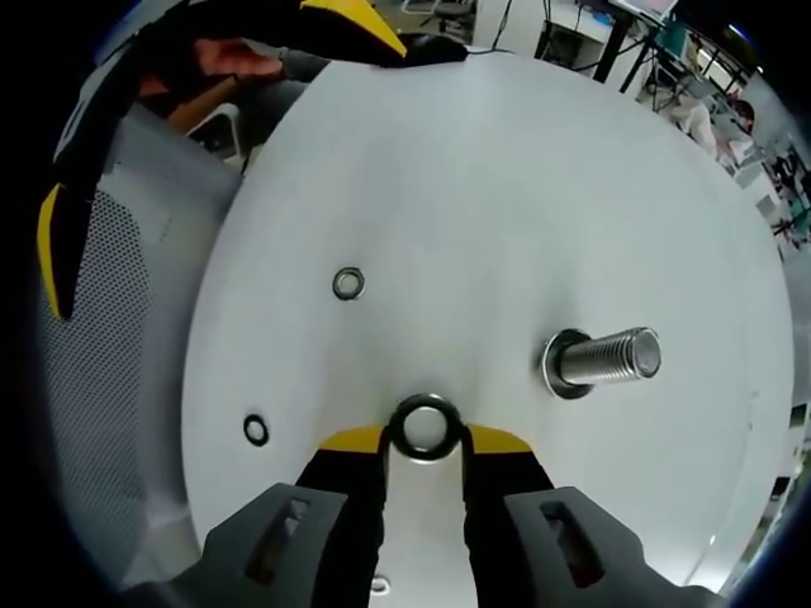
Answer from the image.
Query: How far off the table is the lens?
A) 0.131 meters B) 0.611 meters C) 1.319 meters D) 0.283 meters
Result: A) 0.131 meters
